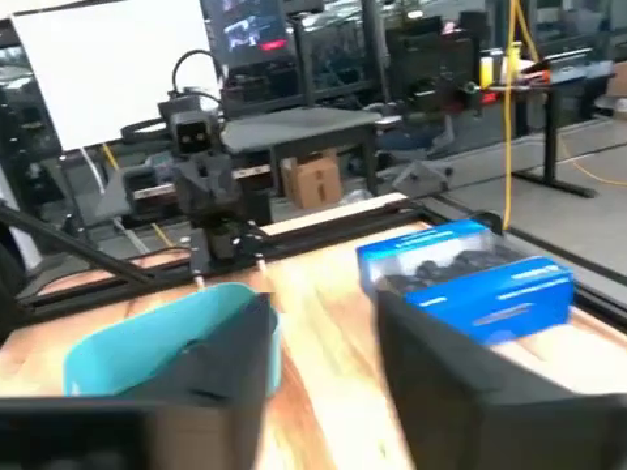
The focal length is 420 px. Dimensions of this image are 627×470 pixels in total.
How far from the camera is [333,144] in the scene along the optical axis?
1.108 meters

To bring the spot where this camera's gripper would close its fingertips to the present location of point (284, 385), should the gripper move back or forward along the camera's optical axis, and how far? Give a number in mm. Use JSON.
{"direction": "forward", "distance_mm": 327}

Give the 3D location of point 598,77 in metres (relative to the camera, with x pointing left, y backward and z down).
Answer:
(-1.699, -2.586, -0.939)

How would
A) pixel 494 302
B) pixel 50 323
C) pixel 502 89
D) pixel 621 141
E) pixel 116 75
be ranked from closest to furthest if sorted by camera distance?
pixel 494 302 → pixel 50 323 → pixel 502 89 → pixel 116 75 → pixel 621 141

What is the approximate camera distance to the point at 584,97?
164.76 inches

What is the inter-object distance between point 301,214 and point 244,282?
260.3 centimetres

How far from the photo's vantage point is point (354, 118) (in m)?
1.162

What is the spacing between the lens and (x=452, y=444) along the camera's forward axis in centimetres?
6.9

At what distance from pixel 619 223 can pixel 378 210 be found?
215.4cm

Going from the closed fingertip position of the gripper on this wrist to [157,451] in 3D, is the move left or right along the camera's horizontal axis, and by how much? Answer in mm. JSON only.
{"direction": "left", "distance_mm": 17}

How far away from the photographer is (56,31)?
253.2 centimetres

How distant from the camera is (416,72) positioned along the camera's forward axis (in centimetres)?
216.7

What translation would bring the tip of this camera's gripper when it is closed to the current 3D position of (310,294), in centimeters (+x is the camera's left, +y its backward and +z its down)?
(0.9, -48.9, 6.6)

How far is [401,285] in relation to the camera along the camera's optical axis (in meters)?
0.486

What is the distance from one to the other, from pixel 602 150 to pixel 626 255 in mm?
1836

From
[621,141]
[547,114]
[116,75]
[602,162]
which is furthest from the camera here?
[621,141]

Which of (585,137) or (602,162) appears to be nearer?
(602,162)

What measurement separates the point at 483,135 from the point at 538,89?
136.7 centimetres

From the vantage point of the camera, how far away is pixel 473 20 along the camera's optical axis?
2.202 metres

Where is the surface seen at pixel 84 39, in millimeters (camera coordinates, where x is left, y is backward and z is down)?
(1466, -2579, -1249)

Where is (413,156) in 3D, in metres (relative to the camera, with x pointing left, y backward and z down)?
(-0.834, -3.586, -0.663)

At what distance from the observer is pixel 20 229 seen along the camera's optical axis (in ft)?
1.954

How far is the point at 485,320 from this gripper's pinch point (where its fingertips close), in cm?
36.7

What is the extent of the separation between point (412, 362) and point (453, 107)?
247.1 centimetres

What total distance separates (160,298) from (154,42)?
255.7 centimetres

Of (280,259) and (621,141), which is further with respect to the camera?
(621,141)

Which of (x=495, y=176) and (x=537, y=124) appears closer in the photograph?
(x=495, y=176)
